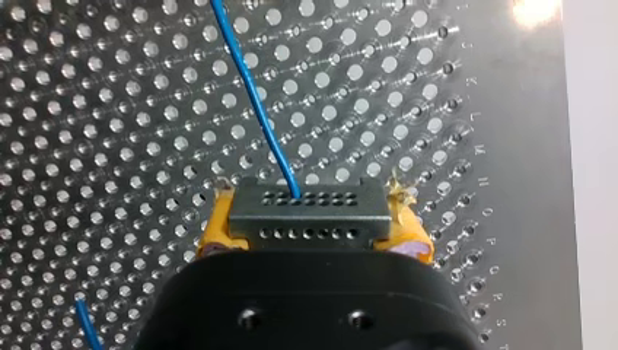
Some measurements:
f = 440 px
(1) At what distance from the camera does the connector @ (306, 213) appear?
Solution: 4.6 in
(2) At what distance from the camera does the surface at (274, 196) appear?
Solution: 4.9 in
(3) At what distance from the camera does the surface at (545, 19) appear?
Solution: 9.3 in
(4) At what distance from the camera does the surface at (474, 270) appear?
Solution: 11.2 in
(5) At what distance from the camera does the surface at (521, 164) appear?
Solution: 10.2 in
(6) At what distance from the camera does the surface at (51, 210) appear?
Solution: 12.6 in
